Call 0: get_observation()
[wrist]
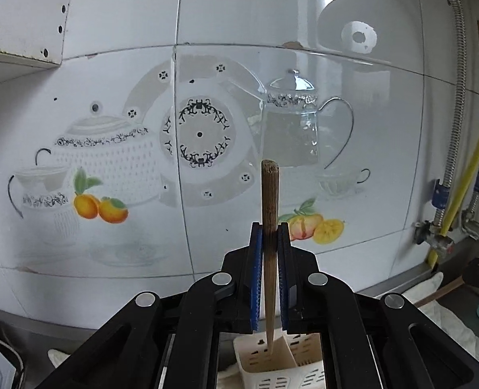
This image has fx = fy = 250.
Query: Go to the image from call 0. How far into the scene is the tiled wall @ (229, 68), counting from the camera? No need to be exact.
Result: about 213 millimetres
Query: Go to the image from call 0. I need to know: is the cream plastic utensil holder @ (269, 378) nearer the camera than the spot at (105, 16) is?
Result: no
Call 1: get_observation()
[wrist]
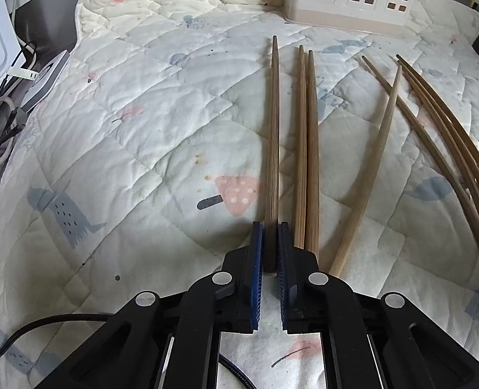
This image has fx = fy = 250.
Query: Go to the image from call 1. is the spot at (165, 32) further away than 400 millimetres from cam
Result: no
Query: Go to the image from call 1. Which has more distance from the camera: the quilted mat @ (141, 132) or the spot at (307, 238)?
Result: the quilted mat @ (141, 132)
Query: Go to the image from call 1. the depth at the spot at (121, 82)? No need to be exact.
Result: about 203 millimetres
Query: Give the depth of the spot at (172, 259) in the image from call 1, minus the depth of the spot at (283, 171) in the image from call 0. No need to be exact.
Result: -140 millimetres
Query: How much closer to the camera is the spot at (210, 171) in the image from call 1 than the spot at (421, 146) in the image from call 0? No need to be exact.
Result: 145 millimetres
